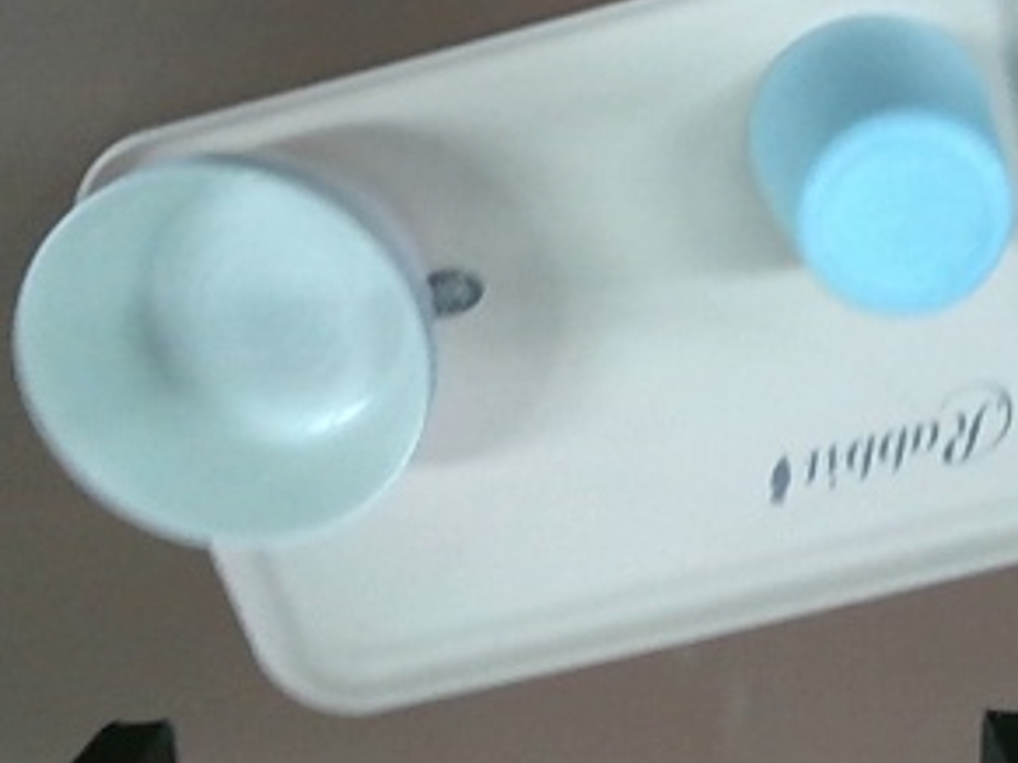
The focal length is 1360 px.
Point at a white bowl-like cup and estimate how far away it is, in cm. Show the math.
Position in the image: (225, 348)
Opposite edges: (223, 162), (223, 540)
Apparent size = 540 - 162 = 378 px
Real size ≈ 11.6 cm
Distance = focal length * real size / apparent size = 1360 * 11.6 / 378 = 41.7 cm
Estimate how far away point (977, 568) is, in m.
0.477
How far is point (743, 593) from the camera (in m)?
0.481
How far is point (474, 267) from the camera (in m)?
0.443
